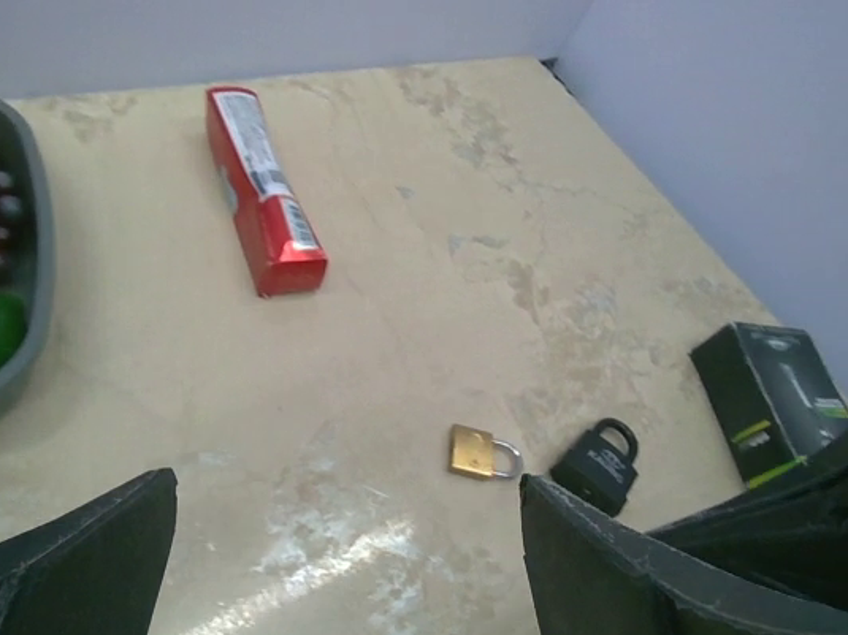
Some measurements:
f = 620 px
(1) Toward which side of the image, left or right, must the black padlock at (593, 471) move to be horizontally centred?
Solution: Left.
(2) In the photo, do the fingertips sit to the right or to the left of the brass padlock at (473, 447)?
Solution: Left.
